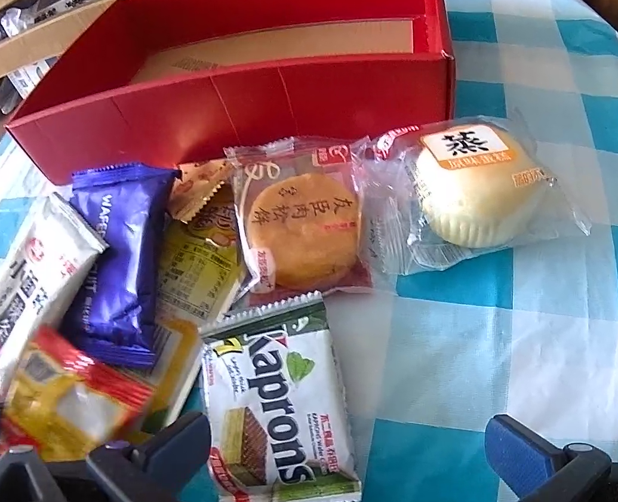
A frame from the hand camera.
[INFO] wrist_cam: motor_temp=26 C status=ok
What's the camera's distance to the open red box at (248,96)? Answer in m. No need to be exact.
Approximately 0.22 metres.
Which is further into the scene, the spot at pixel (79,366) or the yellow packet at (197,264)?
The yellow packet at (197,264).
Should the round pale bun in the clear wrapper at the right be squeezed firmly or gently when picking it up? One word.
Gently
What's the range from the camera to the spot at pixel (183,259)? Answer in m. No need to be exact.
Approximately 0.21 metres.
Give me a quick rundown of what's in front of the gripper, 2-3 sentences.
Several individually wrapped snacks are lying on a blue and white checked cloth, including a Kaprons wafer packet, a purple-blue wafer packet and some round baked items in clear wrappers. A red box sits behind them. The gripper's dark fingertips show at the bottom of the frame.
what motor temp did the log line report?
The log reported a motor temp of 26 C.
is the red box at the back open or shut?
The red box is open at the top.
